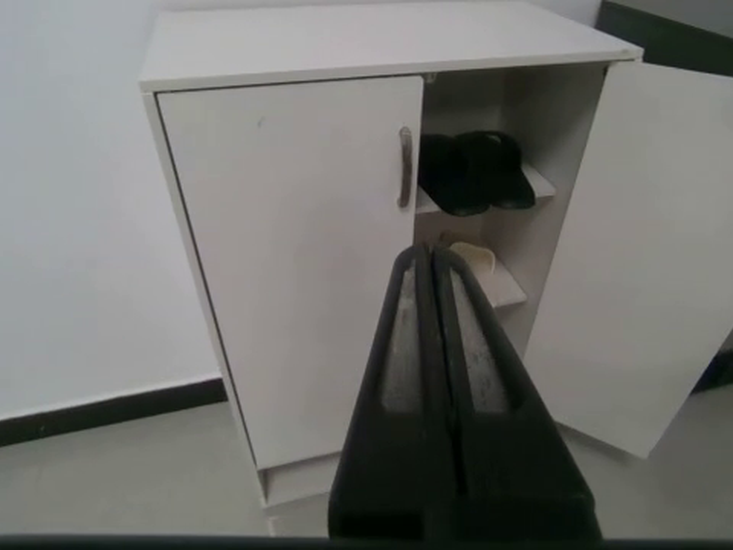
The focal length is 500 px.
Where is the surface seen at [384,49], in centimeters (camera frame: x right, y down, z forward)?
(1.7, -20.9, 46.7)

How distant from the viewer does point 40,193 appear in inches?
28.09

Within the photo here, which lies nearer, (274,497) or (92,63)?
(92,63)

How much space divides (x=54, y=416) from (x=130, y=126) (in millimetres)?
602

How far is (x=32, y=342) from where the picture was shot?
0.862m

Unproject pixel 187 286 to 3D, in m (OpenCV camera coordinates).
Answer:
(-0.300, 0.020, 0.858)

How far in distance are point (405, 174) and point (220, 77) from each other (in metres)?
0.191

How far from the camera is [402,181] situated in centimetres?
50.6

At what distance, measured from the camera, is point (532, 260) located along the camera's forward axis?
0.739 metres

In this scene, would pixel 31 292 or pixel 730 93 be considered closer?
pixel 730 93

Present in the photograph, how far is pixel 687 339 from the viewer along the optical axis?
2.082 ft

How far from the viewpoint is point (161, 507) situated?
88.8 centimetres

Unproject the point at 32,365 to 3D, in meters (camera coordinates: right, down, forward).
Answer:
(-0.576, 0.158, 0.891)

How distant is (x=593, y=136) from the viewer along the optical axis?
560 mm

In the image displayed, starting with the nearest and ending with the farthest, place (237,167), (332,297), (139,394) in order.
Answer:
(237,167) → (332,297) → (139,394)

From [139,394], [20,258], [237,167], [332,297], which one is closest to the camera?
[237,167]

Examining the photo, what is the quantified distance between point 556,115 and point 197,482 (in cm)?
85.1

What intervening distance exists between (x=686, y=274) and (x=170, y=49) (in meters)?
0.613

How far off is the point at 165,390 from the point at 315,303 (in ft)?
1.821

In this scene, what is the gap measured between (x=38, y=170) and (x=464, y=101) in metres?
0.610

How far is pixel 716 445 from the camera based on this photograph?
97.9 centimetres

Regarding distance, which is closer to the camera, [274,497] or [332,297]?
[332,297]

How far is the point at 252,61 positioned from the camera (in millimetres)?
431
